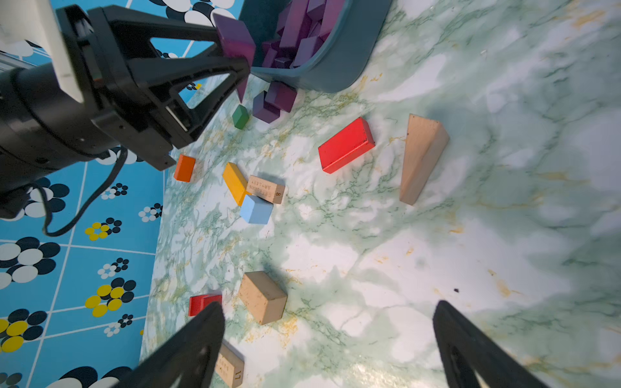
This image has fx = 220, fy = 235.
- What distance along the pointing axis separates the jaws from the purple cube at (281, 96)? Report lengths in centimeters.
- 25.3 cm or so.
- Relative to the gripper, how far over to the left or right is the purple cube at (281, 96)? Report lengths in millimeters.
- 58 mm left, more or less.
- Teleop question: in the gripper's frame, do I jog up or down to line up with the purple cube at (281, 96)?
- Move up.
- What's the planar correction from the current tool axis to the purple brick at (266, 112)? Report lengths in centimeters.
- Go 8.5 cm left and 4.1 cm up.
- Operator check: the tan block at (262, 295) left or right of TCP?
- Going by the photo, left.
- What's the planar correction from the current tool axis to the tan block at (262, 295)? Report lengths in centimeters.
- Move 6.9 cm left and 11.8 cm down.
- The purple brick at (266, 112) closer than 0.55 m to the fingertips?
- yes
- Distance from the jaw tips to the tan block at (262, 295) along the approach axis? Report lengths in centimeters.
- About 10.4 cm.
